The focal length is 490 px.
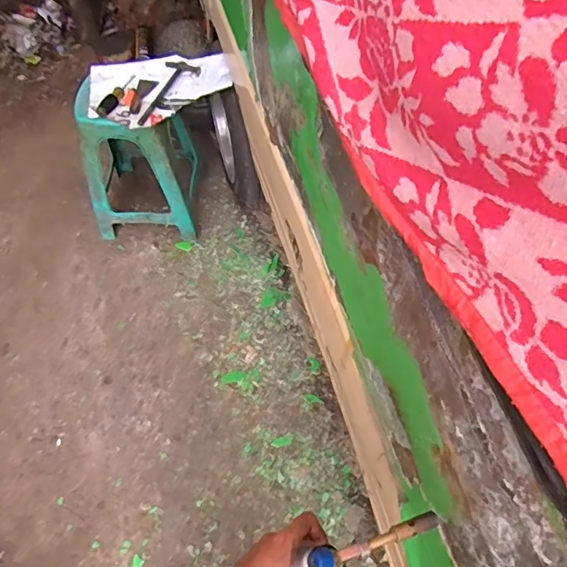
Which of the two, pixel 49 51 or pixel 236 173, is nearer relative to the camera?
pixel 236 173

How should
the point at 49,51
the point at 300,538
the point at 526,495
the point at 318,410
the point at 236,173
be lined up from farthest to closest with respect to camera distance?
the point at 49,51 > the point at 236,173 > the point at 318,410 > the point at 300,538 > the point at 526,495

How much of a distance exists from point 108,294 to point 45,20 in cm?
140.6

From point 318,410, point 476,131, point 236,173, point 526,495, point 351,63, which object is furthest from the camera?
point 236,173

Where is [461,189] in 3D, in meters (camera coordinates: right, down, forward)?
(0.153, -0.081, 0.425)

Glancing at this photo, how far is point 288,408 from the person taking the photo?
137.0 centimetres

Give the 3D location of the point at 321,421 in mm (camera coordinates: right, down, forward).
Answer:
(102, 377, 1349)

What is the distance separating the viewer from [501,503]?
457 mm

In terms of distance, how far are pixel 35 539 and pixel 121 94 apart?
1.158 m

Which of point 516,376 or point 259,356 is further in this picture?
point 259,356

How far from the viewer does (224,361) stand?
1.440m

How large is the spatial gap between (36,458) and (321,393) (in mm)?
780

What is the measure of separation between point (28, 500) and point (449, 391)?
1.189 metres

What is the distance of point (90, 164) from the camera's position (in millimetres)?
1377

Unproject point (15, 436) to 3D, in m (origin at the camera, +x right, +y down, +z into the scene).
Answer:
(-0.721, 0.413, 1.331)

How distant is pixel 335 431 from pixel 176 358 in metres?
0.502

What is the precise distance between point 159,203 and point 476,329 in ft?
4.780

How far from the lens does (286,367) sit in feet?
4.689

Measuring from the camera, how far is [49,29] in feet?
7.057

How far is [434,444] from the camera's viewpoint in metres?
0.562

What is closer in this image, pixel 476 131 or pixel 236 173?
pixel 476 131

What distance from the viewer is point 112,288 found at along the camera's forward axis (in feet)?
5.106

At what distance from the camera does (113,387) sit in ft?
4.572
